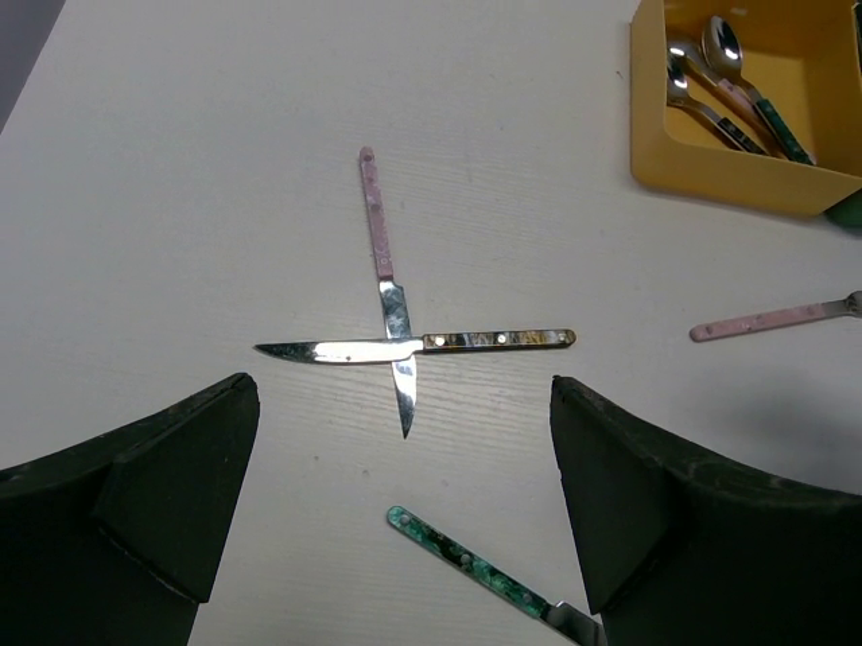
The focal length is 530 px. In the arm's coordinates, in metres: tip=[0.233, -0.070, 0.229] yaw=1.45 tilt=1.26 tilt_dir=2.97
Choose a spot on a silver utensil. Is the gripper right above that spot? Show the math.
Silver utensil: pixel (812, 312)
Spot straight below the gripper: (368, 472)
Offset right in the image ≈ 0.355 m
Offset up in the image ≈ 0.129 m
Image right, in the arm's axes = (cos(yaw), sin(yaw)) = (cos(1.45), sin(1.45)) = (0.121, 0.993)
Image up, in the arm's axes = (-sin(yaw), cos(yaw)) = (-0.993, 0.121)
Move = offset right * image right + offset up * image up = 0.355 * (0.121, 0.993) + 0.129 * (-0.993, 0.121) = (-0.085, 0.368) m
New position = tip + move = (0.233, -0.070) + (-0.085, 0.368) = (0.148, 0.298) m
Distance to move = sqrt((-0.085)^2 + 0.368^2) = 0.378 m
Lined up (within 0.02 m)? 0.378 >= 0.02, so no
